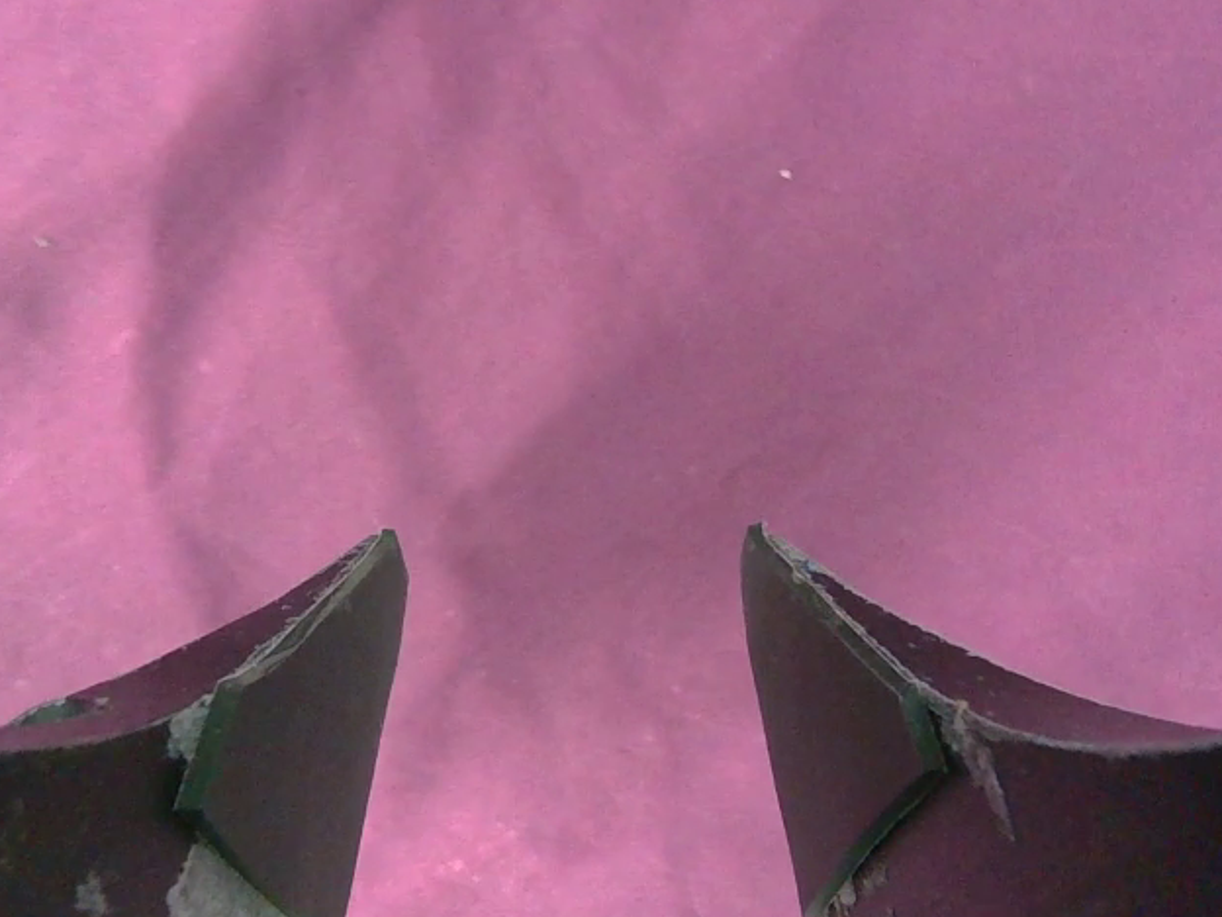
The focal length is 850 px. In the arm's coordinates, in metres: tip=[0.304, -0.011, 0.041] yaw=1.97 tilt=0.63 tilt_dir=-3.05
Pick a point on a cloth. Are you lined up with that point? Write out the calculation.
Cloth: at (557, 275)
Where the gripper would land if lowered straight down: (539, 493)
Offset right in the image ≈ 0.004 m
Offset up in the image ≈ 0.046 m
Image right, in the arm's axes = (cos(yaw), sin(yaw)) = (cos(1.97), sin(1.97)) = (-0.389, 0.921)
Image up, in the arm's axes = (-sin(yaw), cos(yaw)) = (-0.921, -0.389)
Move = offset right × image right + offset up × image up = 0.004 × (-0.389, 0.921) + 0.046 × (-0.921, -0.389) = (-0.044, -0.014) m
Target = tip + move = (0.304, -0.011) + (-0.044, -0.014) = (0.260, -0.025) m
Distance to move = √((-0.044)² + (-0.014)²) = 0.046 m
Lined up (within 0.02 m)? 0.046 ≥ 0.02, so no
